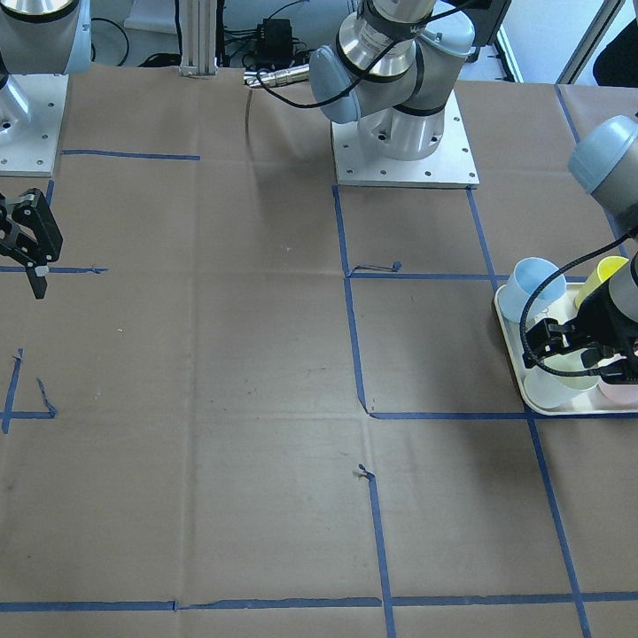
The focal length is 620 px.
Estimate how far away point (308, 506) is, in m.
0.800
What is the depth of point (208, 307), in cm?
94.3
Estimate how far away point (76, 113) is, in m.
1.138
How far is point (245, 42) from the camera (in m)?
2.285
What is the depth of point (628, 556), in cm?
78.9
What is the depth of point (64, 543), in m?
0.765
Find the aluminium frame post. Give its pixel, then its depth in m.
(198, 17), 1.088 m
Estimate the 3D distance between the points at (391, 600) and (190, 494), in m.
0.277
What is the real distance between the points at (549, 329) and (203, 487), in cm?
47.2
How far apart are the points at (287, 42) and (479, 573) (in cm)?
202.0
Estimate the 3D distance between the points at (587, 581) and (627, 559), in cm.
6.6
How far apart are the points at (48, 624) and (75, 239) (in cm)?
55.8
